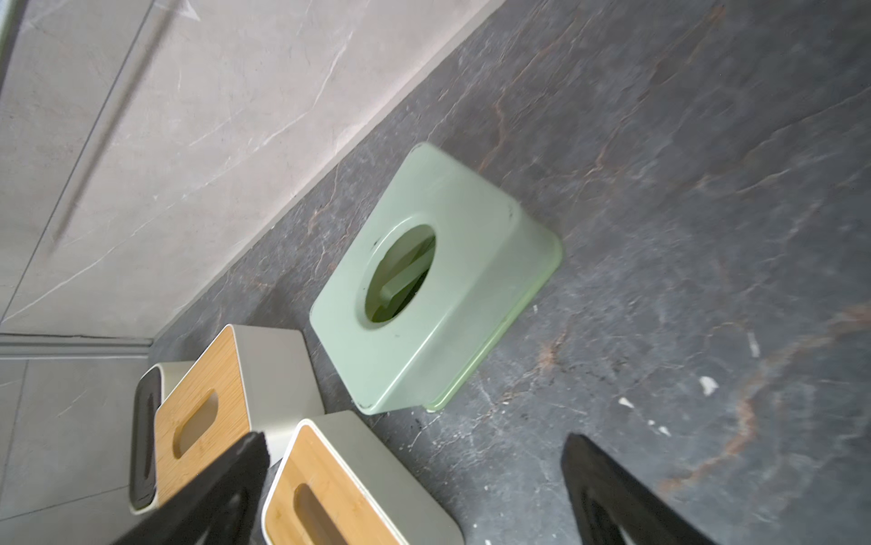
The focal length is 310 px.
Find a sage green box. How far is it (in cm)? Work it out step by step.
Position in the image: (449, 260)
Edge pixels: (354, 399), (497, 188)
Size in the image = √((497 - 354)² + (399 - 188)²) = 255 px
True size ≈ 17.0 cm
Depth = focal length · true size / size in the image = 310 · 17.0 / 255 = 20.7 cm
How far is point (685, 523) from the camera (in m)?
0.061
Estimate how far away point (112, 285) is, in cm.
56.2
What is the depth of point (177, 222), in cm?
48.6
